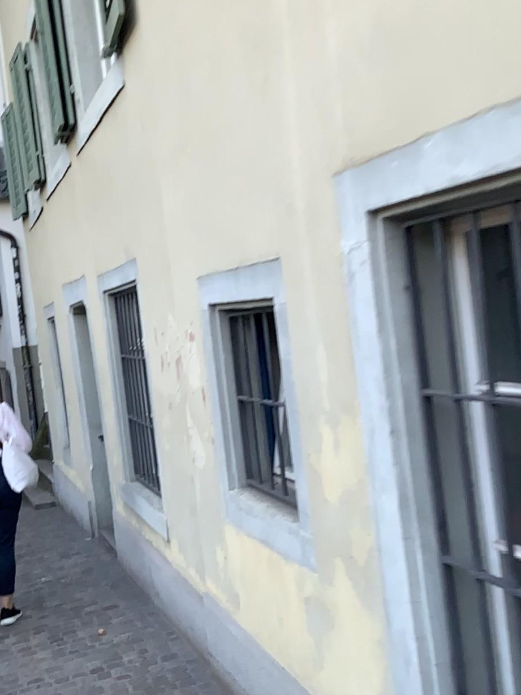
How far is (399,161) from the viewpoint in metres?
2.04

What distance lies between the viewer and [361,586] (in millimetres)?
2545

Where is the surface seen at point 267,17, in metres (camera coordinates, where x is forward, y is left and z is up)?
(2.71, -0.02, 0.99)

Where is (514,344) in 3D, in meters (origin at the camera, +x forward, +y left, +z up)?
(2.10, -0.59, 0.01)

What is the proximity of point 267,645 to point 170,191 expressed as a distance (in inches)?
78.0

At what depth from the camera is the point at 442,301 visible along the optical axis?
2256mm

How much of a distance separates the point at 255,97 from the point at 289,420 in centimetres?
105

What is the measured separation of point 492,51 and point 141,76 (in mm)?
3015

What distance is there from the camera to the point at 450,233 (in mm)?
2223

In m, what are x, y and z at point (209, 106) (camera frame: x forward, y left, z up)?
(3.37, 0.19, 0.90)

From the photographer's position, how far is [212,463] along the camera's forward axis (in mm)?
4020

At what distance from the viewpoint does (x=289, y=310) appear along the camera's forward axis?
9.25 feet

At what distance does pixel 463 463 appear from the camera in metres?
2.25

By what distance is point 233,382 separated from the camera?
375cm

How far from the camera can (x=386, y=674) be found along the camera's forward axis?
8.00 feet

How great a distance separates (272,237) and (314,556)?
1.03m

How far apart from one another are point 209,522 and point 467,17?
2.91 meters
